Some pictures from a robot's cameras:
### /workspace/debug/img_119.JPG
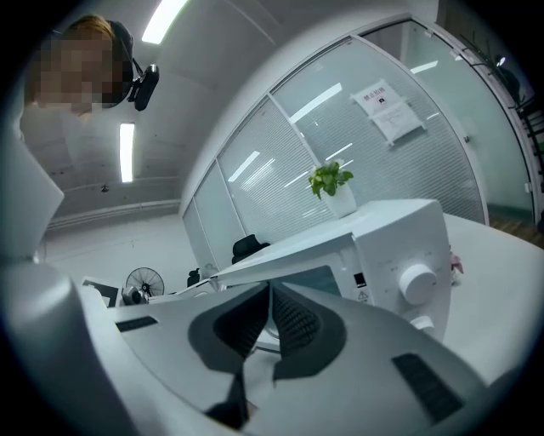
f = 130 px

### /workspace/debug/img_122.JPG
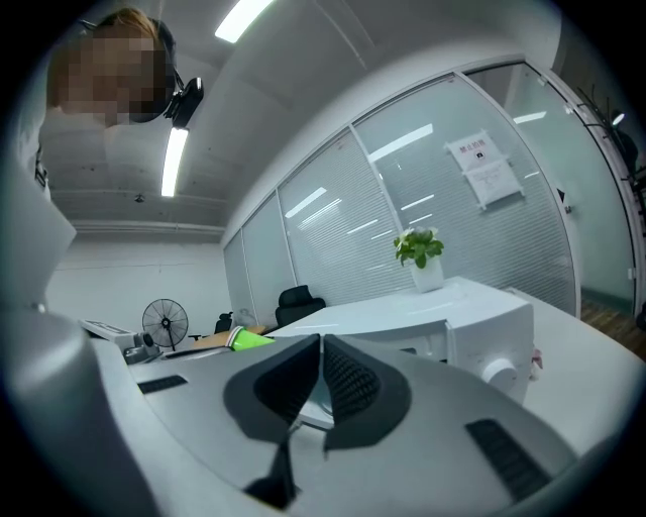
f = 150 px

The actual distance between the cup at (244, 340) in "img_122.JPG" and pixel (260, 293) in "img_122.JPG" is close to 2006 mm.
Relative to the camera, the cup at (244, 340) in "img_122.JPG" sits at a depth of 168 mm.
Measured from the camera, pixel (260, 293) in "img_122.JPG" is 1974 mm away.
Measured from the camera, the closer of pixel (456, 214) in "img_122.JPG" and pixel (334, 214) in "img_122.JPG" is pixel (456, 214) in "img_122.JPG".
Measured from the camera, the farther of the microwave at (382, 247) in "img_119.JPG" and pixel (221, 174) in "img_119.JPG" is pixel (221, 174) in "img_119.JPG".
